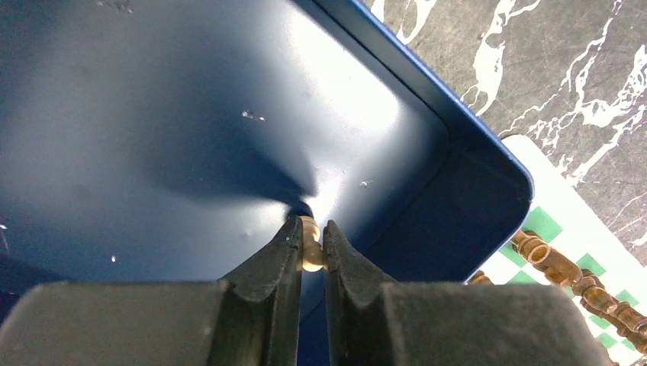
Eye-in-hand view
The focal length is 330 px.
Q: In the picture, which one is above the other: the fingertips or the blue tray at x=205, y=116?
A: the blue tray at x=205, y=116
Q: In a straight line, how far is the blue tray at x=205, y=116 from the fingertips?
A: 6.5 centimetres
